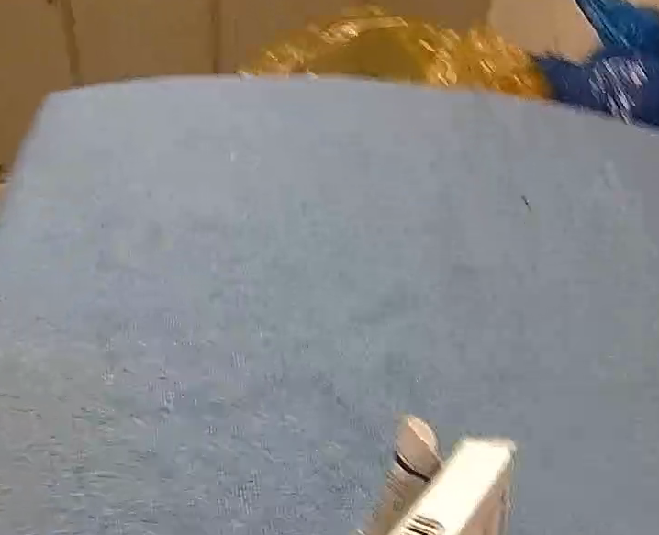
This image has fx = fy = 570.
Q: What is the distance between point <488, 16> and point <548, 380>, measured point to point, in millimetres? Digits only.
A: 1460
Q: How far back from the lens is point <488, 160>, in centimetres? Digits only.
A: 34.8
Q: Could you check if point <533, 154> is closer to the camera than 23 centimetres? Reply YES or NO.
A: NO
